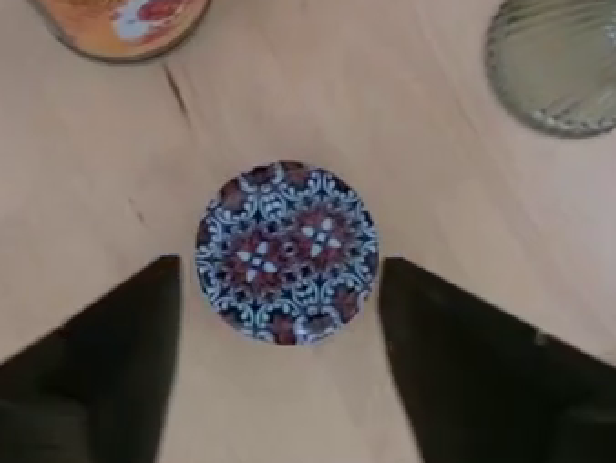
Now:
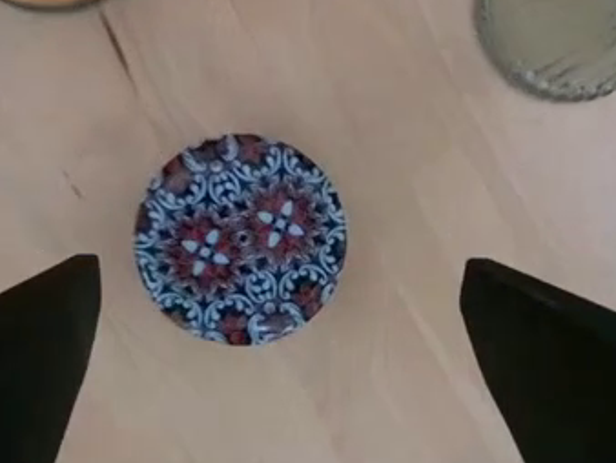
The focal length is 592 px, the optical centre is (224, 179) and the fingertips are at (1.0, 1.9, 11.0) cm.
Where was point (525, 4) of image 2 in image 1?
[530, 53]
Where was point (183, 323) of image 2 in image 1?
[236, 324]
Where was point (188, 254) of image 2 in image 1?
[242, 263]
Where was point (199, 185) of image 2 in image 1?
[251, 203]
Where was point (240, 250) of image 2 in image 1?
[286, 260]
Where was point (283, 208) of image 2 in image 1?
[323, 224]
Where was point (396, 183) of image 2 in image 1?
[421, 207]
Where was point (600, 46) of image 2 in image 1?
[596, 86]
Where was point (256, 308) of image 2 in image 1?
[300, 311]
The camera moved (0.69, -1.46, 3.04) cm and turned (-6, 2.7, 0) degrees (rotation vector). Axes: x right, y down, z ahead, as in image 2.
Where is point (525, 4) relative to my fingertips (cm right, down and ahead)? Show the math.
In image 1: (530, 53)
Lens distortion: small
Corrected for the turn = (530, 53) rotated by (6, -2.7, 0) degrees = (503, -10)
Shift in x = 503 − 525 = -22 px
Pixels from centre = 503 − 224 = 279 px
Depth = (focal length × move right − pixels from centre × move ahead) / shift = (592 × 0.69 − 279 × 3.04) / (-22) = (408.48 − 848.16) / (-22) = -439.68 / (-22) = 20.0 cm
Right of the camera ≈ 10.3 cm
Down from the camera ≈ -6.0 cm
Offset = (right, down, depth) − fingertips = (10.3, -6.0, 20.0) − (1.0, 1.9, 11.0) = (9.3, -7.9, 9.0) cm
Would the fingertips close on that exact spot? no
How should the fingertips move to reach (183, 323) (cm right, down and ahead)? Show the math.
In image 1: (236, 324)
Lens distortion: small
Corrected for the turn = (236, 324) rotated by (6, -2.7, 0) degrees = (208, 260)
Shift in y = 260 − 323 = -63 px
Pixels from centre = 260 − 179 = 81 px
Depth = (focal length × move down − pixels from centre × move ahead) / shift = (592 × (-1.46) − 81 × 3.04) / (-63) = (-864.32 − 246.24) / (-63) = -1110.56 / (-63) = 17.6 cm
Right of the camera = (x − centre x) × depth / focal length = (183 − 224) × 17.6 / 592 = -1.2 cm
Down from the camera = (y − centre y) × depth / focal length = (323 − 179) × 17.6 / 592 = 4.3 cm
Offset = (right, down, depth) − fingertips = (-1.2, 4.3, 17.6) − (1.0, 1.9, 11.0) = (-2.2, 2.4, 6.6) cm
Would the fingertips close on that exact spot? no
